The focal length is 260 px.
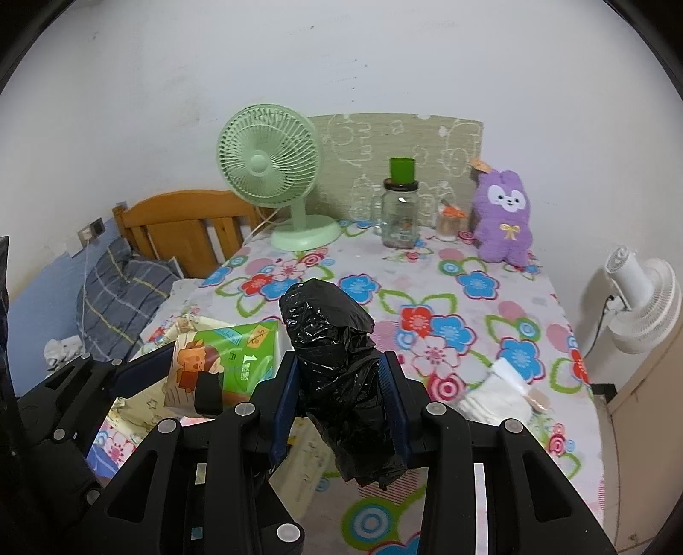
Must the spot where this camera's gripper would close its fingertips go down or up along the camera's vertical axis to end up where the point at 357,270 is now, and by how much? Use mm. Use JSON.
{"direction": "up", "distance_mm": 77}

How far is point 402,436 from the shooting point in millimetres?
70

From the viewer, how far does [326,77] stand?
18.54 inches

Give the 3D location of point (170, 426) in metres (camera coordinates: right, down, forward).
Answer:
(-0.053, 0.042, 0.063)

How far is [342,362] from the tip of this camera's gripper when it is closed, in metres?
0.023

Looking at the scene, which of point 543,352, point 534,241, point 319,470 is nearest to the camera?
point 319,470

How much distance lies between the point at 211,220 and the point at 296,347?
2.757 feet

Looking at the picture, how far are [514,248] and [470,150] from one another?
0.248 m

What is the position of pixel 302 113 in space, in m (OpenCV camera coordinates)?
(-0.092, -0.448, 0.544)

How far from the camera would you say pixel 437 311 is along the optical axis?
0.384m

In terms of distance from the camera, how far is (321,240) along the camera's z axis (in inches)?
22.95

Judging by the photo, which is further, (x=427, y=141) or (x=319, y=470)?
(x=427, y=141)

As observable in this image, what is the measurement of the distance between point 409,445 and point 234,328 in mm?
112

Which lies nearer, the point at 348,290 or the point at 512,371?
the point at 512,371

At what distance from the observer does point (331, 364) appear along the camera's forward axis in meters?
0.108

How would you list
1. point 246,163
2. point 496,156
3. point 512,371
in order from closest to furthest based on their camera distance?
point 512,371, point 246,163, point 496,156

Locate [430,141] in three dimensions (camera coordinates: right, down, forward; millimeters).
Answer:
(210, -348, 506)

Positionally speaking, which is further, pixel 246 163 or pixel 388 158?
pixel 388 158

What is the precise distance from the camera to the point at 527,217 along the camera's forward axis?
1.448 feet

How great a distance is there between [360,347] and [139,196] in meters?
1.257

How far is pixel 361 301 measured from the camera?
0.419 m

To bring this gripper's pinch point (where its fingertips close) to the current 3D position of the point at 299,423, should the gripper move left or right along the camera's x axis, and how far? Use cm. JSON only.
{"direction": "left", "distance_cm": 2.8}

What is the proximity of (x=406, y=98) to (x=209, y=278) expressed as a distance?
594 mm

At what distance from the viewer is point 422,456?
0.207ft

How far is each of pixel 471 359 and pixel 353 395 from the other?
0.869 ft

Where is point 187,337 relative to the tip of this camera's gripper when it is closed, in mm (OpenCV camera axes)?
(-92, -10, 8)

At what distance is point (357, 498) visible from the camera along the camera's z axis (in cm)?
19.0
